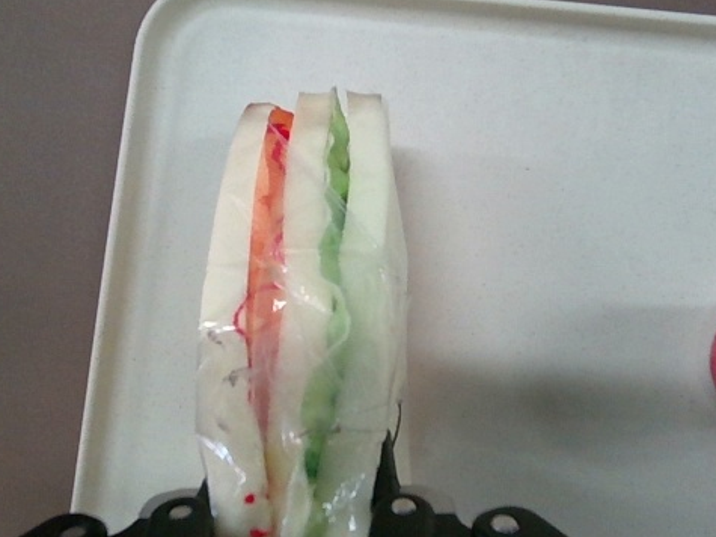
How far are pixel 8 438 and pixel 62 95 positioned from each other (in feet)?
0.480

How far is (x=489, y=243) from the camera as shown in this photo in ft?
0.720

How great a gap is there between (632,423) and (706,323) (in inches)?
1.75

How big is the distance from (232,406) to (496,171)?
0.136 metres

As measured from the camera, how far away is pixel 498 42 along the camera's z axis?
0.218 meters

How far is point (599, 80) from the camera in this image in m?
0.214

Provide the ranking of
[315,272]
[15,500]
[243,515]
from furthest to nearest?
1. [15,500]
2. [315,272]
3. [243,515]

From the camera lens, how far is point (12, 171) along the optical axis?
0.794 feet

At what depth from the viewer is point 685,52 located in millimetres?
212

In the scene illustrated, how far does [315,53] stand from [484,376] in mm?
139

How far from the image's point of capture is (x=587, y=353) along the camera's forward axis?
0.711 feet

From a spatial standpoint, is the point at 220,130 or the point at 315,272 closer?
the point at 315,272

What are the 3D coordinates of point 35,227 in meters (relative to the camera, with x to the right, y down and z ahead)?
(-0.136, -0.018, 0.242)

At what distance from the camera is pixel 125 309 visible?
23.2 cm

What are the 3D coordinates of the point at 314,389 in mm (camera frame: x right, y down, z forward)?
(-10, 27, 131)

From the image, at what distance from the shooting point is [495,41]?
0.715ft

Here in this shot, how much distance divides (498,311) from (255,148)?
0.356ft

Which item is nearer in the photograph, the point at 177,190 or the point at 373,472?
the point at 373,472

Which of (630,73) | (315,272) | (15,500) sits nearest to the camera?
(315,272)

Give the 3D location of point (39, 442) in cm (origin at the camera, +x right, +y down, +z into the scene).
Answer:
(-13.4, 7.3, 24.4)

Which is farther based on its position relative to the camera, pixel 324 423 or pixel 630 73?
pixel 630 73

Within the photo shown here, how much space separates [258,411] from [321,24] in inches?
6.20

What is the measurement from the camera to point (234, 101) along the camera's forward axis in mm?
228
